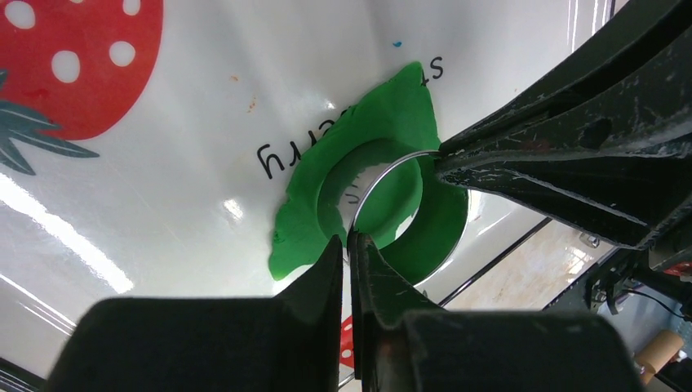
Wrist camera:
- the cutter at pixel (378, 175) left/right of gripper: right
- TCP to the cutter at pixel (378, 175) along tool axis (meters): 0.022
